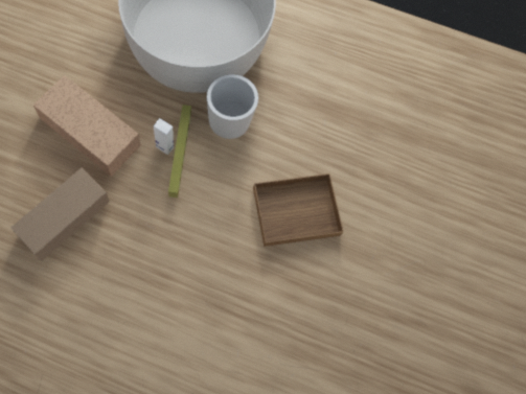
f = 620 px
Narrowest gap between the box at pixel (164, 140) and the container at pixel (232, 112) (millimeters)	65
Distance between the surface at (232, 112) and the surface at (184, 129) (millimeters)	89
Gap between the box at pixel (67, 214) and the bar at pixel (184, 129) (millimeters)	92
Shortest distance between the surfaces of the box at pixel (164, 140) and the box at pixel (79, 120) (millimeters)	25
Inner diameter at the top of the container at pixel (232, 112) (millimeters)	68
